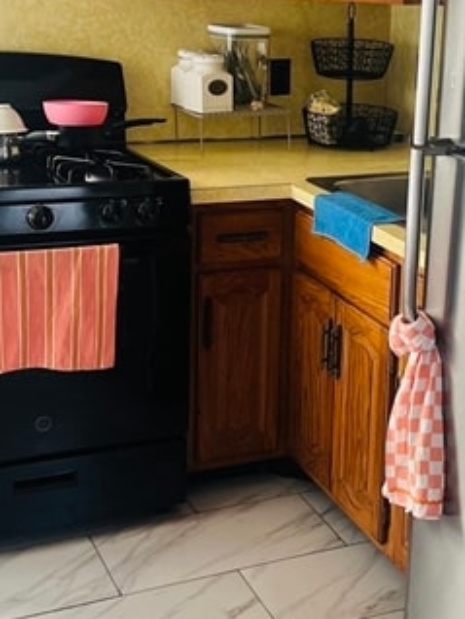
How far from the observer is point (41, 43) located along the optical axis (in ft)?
10.9

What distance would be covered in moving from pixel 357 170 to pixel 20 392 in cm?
110

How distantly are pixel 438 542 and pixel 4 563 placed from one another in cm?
125

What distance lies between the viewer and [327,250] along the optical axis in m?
2.86

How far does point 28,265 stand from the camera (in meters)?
2.72

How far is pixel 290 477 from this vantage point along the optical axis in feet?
10.9

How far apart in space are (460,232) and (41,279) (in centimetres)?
116

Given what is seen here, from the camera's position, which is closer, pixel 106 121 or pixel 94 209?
pixel 94 209

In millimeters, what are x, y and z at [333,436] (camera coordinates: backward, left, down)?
(-2975, -267, 333)

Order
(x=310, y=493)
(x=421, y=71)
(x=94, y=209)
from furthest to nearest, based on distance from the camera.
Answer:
(x=310, y=493)
(x=94, y=209)
(x=421, y=71)

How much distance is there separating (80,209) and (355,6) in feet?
4.31

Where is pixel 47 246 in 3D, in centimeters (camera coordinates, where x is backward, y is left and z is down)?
(-274, 44, -15)

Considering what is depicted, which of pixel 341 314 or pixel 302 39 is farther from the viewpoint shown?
pixel 302 39

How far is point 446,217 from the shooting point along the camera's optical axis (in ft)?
6.51

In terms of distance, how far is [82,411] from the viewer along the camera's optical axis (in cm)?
291

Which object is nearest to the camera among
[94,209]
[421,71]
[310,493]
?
[421,71]

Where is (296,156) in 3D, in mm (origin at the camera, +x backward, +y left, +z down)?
(-3358, -193, -457)

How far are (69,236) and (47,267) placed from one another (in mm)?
95

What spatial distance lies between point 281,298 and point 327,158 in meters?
0.49

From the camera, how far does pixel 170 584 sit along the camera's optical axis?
2.80 metres

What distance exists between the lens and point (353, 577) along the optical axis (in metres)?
2.83

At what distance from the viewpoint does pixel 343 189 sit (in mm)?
3012

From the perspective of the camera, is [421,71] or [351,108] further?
[351,108]
